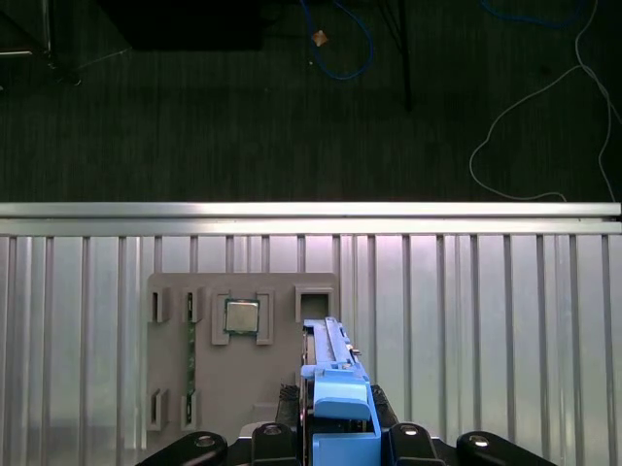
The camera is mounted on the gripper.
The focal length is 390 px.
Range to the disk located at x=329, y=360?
16.2 centimetres
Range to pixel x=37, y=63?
122.6 centimetres
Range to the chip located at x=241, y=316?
40.3 centimetres
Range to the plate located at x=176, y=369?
40.9 centimetres
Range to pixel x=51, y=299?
41.5 centimetres
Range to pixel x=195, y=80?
125.0 centimetres
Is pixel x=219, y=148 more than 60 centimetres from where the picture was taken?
yes
